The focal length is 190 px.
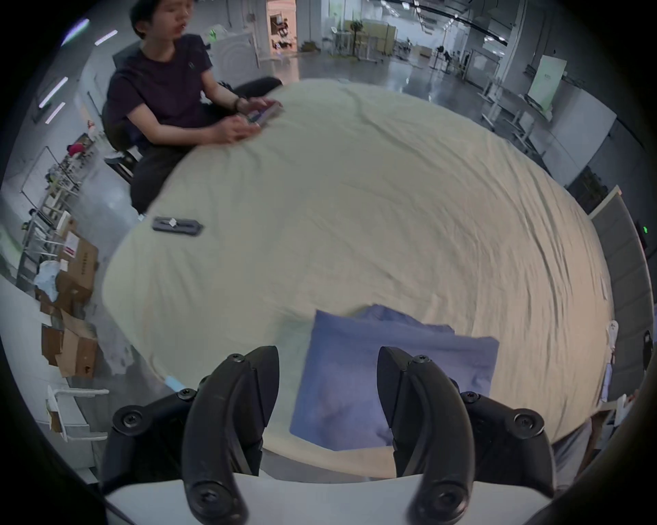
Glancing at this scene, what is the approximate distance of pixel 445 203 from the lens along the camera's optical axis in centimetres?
32.4

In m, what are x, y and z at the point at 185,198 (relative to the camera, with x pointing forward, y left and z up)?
(0.328, 0.304, 0.139)

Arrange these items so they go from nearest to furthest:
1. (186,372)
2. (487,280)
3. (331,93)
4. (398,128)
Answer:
1. (186,372)
2. (487,280)
3. (398,128)
4. (331,93)

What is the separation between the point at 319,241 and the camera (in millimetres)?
286

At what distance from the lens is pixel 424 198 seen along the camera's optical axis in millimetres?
327

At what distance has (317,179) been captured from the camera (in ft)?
1.110

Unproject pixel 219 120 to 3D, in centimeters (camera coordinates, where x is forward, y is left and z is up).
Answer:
(49.1, 38.1, 50.1)

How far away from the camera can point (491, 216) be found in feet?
1.050

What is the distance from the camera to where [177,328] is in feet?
0.756

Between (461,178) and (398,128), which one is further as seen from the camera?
(398,128)

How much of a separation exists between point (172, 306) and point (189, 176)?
1.015 feet

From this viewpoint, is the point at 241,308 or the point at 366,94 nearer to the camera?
the point at 241,308

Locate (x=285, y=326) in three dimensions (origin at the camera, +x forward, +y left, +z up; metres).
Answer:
(0.238, 0.056, -0.081)

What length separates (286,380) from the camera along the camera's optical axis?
21.1 cm

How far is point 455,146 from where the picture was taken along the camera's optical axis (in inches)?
16.76

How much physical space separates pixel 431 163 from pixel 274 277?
416mm

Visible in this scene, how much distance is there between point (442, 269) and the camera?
0.884 feet

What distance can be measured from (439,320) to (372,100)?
72.7cm

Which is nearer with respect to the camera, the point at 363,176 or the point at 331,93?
the point at 363,176

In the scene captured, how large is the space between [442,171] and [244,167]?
43.5 centimetres

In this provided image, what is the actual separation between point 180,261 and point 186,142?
1.244ft

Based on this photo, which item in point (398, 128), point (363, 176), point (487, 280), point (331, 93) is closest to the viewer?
point (487, 280)

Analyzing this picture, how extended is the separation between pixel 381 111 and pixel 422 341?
643 millimetres
